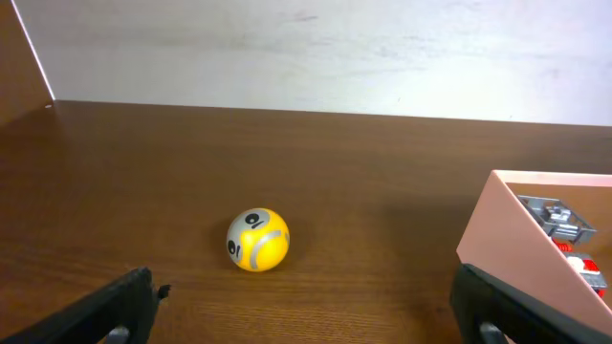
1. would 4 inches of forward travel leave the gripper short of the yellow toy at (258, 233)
yes
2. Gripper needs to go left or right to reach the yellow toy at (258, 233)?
left
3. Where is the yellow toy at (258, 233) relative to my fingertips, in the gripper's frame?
1.7 inches to the left; 3.8 inches down; 6.0 inches forward
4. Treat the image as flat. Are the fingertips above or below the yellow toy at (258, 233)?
below
